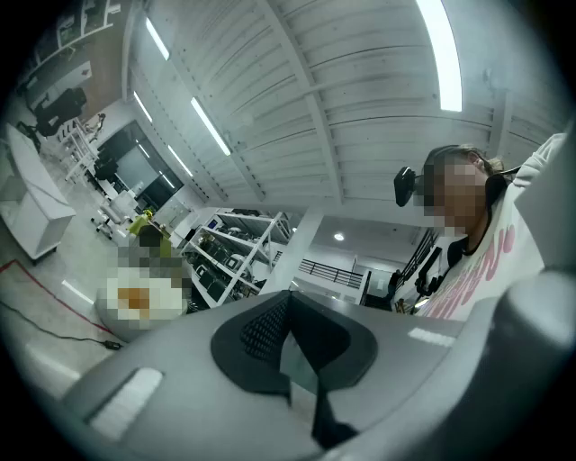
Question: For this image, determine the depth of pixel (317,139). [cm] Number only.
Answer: 170.7

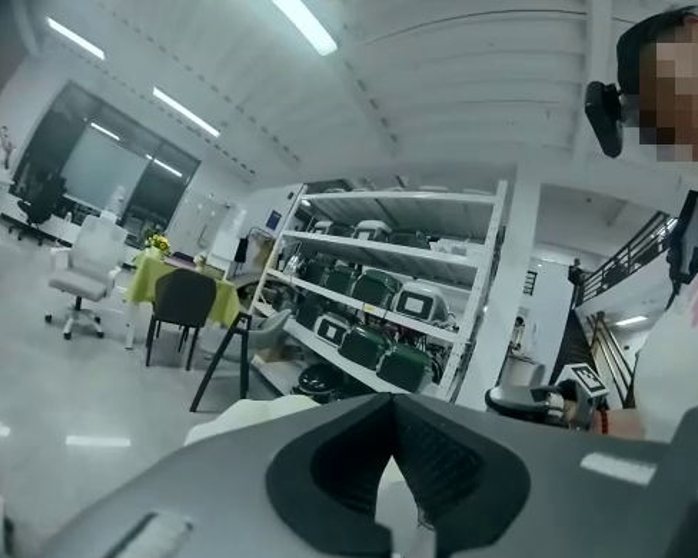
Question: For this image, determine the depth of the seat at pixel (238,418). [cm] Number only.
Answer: 79.5

